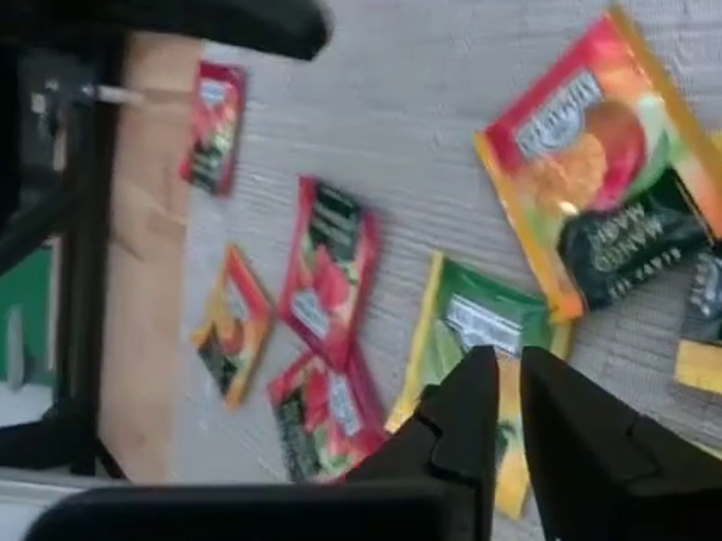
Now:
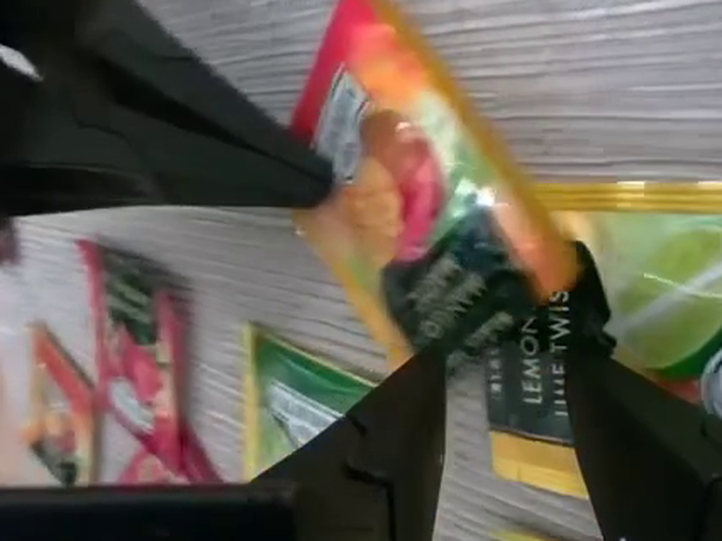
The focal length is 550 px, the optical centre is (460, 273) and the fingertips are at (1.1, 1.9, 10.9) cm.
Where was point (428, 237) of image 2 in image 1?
[622, 192]
